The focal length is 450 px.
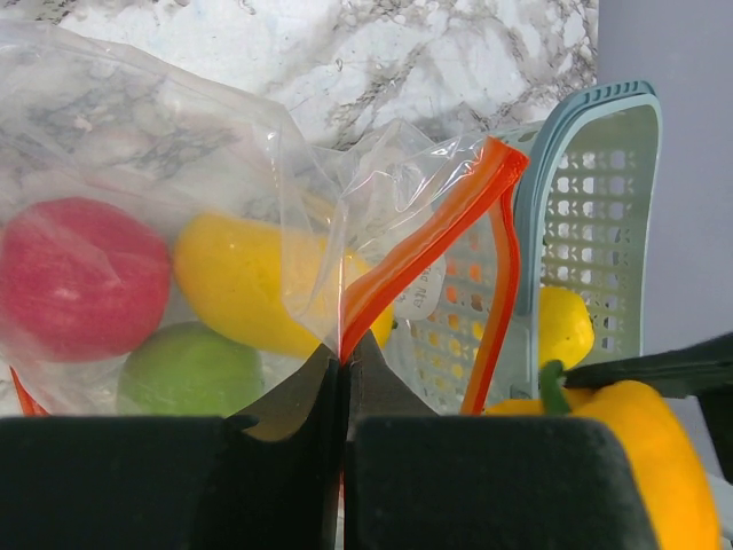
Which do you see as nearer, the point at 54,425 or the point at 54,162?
the point at 54,425

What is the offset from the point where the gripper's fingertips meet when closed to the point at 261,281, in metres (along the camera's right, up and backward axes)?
(-0.045, 0.018, -0.067)

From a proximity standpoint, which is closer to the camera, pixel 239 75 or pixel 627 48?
pixel 239 75

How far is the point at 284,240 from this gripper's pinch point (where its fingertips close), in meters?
0.093

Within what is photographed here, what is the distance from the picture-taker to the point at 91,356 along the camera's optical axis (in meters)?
0.217

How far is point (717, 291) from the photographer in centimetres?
65.0

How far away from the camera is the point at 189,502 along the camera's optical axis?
30 mm

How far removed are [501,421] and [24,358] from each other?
26.5 centimetres

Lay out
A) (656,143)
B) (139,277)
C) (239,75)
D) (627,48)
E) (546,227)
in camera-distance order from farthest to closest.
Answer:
(627,48) > (546,227) > (656,143) > (239,75) > (139,277)

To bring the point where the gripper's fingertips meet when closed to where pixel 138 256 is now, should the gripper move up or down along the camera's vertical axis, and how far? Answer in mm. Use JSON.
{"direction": "up", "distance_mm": 30}

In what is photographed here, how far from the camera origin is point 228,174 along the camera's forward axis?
302 millimetres

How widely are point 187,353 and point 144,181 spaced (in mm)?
116

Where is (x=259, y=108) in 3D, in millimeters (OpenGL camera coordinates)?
(-76, 118, -307)

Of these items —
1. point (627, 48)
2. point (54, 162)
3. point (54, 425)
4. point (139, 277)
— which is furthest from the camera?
point (627, 48)

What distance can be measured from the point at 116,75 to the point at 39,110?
0.144ft

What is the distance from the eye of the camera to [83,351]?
0.210m

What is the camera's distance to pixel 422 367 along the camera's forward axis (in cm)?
39.2

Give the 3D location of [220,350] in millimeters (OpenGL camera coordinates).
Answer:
(-76, -35, -227)

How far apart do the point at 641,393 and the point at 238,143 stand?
27.0cm

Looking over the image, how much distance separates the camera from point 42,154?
0.766 feet

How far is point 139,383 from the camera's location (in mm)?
223

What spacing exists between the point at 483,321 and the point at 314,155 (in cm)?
17.6

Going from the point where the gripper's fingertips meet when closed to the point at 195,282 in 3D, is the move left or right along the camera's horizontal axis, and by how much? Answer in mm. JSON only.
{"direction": "left", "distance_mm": 79}

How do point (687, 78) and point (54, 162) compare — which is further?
point (687, 78)

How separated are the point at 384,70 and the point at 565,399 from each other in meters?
0.305

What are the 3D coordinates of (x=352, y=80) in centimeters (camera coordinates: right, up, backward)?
(-1.5, 15.8, -35.3)

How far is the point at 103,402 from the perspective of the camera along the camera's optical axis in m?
0.251
